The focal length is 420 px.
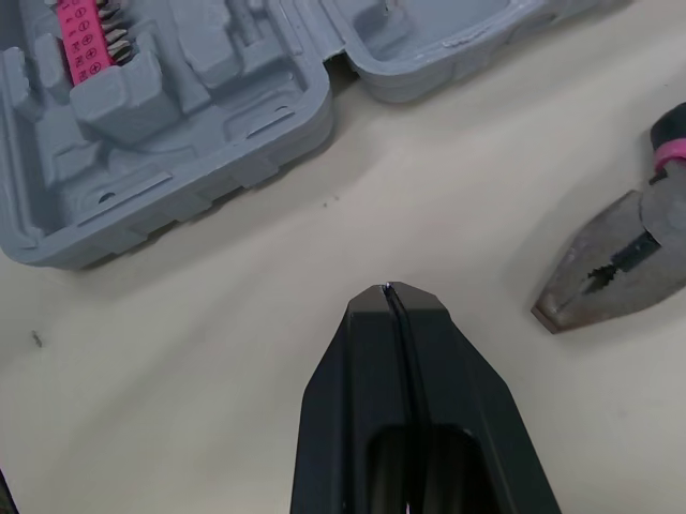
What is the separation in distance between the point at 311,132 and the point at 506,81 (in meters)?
0.068

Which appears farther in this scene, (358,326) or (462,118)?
(462,118)

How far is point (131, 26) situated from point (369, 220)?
135 millimetres

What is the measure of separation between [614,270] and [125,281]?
153 mm

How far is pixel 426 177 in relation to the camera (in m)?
0.137

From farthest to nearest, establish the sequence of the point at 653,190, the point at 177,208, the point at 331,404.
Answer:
the point at 177,208 > the point at 653,190 > the point at 331,404

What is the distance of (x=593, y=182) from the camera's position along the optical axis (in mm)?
128

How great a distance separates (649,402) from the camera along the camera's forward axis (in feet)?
0.360

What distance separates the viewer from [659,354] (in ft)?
0.369

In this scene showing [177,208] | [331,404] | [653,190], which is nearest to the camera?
[331,404]

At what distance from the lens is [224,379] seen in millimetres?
131

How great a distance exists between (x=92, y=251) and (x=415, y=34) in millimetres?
133

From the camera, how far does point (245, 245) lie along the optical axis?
0.142 metres

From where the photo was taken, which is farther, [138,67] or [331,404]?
[138,67]

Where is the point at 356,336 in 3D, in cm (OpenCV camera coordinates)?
(0.2, 1.3, 7.1)

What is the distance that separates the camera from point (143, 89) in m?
0.151

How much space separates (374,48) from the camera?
0.491 feet

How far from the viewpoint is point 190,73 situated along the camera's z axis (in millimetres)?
164

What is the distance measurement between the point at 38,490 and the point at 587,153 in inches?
7.92

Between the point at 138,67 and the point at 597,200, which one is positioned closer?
the point at 597,200

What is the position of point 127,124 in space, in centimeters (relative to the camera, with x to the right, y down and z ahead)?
(-8.0, -4.9, 15.4)

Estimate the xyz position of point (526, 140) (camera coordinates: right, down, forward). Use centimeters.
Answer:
(5.9, -3.7, 13.5)
